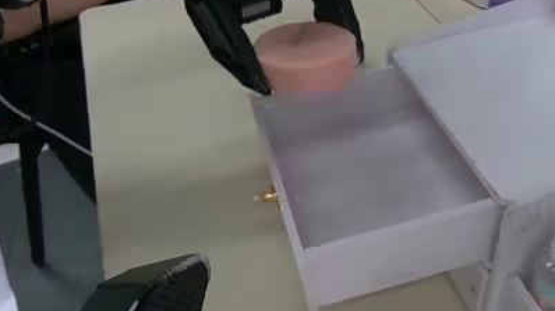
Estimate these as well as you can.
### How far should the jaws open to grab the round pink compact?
That'd be about 2.0 inches.

